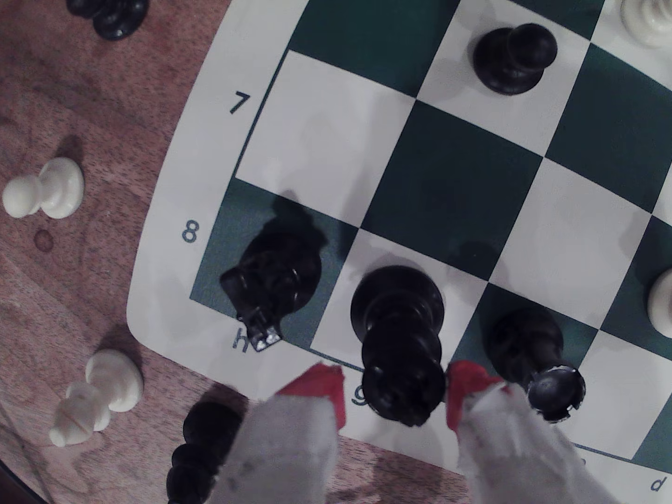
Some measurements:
Query: The spot at pixel (348, 288) is how far from the camera?
Result: The spot at pixel (348, 288) sits about 0.155 meters away.
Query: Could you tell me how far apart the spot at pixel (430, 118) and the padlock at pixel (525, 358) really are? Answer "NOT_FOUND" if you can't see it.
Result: NOT_FOUND
Query: If I'm looking through this camera, how far away is the black rook? Answer "NOT_FOUND" if you can't see it.
Result: Roughly 0.133 meters.
